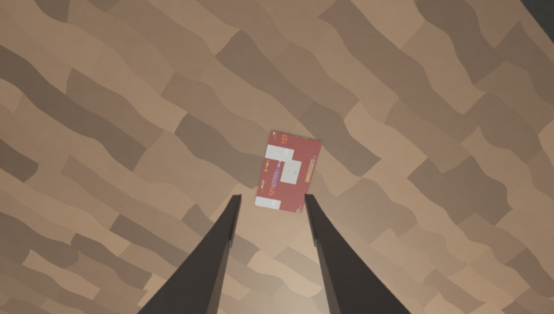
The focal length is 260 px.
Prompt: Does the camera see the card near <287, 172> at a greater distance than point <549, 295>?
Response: No.

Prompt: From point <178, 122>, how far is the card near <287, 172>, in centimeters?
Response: 12.0 cm.

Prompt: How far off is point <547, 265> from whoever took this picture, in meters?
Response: 0.323 m.

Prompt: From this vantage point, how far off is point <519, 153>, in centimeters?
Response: 27.1 cm.

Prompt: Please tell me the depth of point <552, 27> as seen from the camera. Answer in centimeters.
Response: 55.5 cm.

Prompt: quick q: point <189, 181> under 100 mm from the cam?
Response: No.

